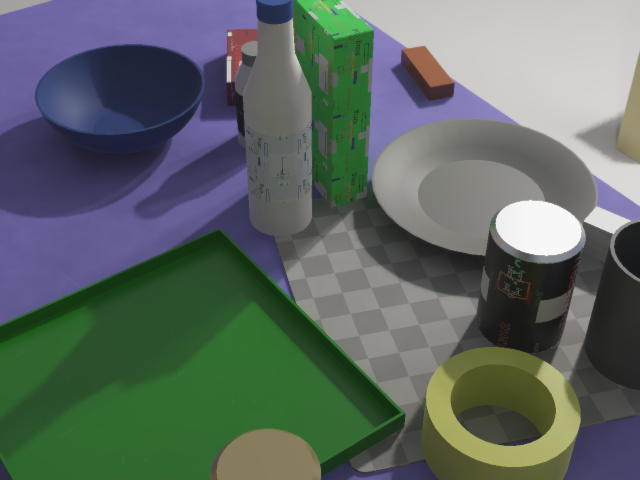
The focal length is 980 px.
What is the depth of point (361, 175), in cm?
94.8
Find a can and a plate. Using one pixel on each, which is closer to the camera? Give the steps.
Can: at (529, 275), depth ≈ 75.1 cm
Plate: at (475, 179), depth ≈ 98.6 cm
Compare the depths: 75.1 < 98.6
Answer: can
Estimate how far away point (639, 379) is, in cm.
77.7
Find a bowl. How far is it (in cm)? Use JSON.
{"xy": [121, 97], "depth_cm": 109.2}
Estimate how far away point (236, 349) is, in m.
0.812
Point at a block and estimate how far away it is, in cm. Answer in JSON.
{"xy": [427, 73], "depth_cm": 111.5}
